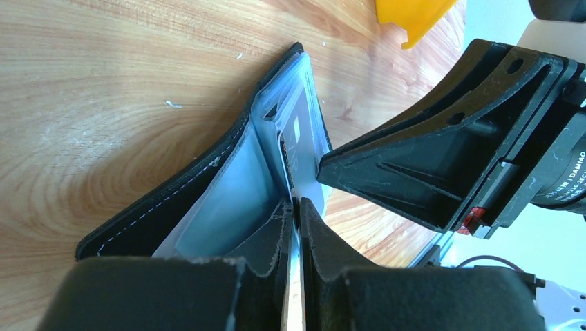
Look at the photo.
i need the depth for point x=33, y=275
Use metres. 0.092
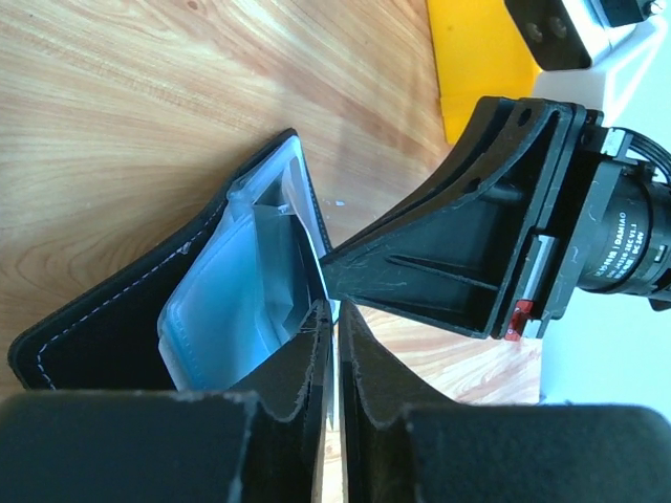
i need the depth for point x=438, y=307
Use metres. 0.202
